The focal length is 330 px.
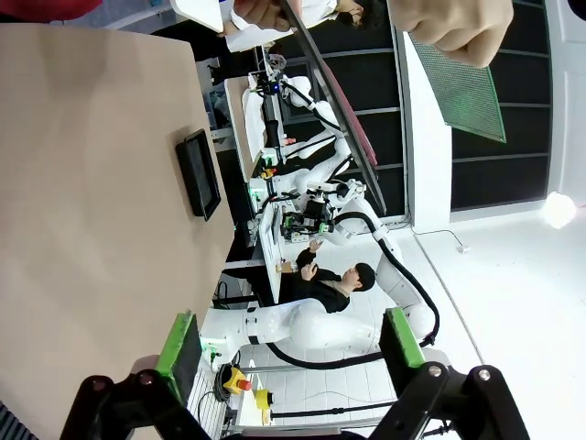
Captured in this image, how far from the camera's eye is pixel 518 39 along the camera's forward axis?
3555 millimetres

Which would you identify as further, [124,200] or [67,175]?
[124,200]

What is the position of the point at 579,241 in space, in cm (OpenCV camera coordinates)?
(440.4, 25.4, 372.4)

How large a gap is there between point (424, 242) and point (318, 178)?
127.30 inches

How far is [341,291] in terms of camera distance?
2.611 metres

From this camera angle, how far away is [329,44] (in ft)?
13.010

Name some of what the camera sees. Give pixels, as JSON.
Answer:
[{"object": "PCB", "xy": [461, 86]}]

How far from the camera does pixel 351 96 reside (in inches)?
169.92

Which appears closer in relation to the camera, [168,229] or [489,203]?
[168,229]

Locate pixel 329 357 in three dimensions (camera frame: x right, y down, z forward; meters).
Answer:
(0.376, 1.360, 3.206)

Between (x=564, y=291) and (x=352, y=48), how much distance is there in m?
4.184

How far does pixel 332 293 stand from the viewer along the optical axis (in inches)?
101.21

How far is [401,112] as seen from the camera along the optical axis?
4.333 metres

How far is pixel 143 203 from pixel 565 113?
5.834 metres

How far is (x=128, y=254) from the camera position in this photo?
435mm

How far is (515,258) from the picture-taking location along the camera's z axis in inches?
149.98

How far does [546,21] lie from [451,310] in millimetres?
4648

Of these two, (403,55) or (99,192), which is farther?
(403,55)
